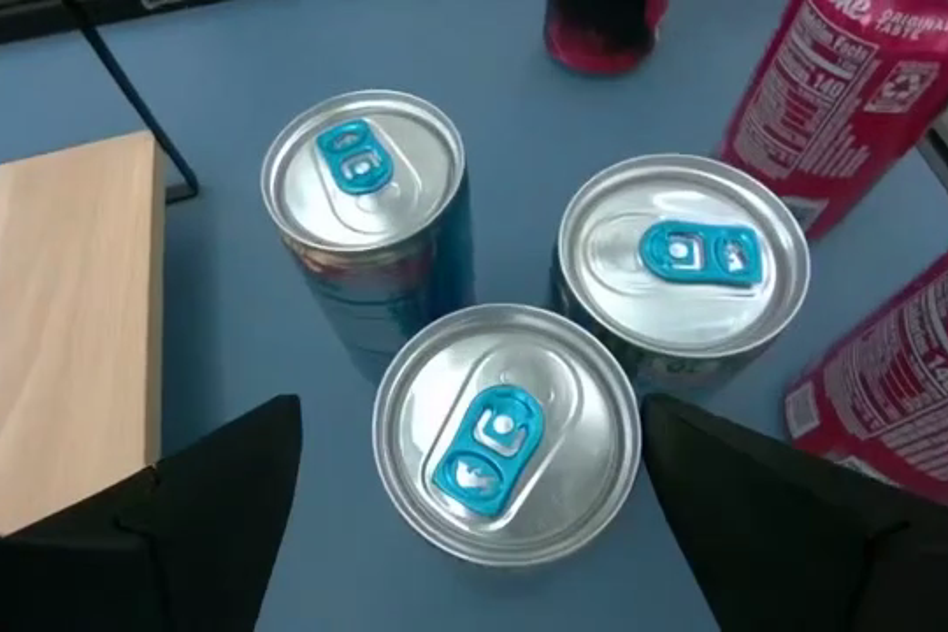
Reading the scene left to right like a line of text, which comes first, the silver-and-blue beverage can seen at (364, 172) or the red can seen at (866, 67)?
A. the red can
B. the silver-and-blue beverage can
B
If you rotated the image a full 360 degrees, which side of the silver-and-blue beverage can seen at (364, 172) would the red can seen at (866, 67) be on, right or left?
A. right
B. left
A
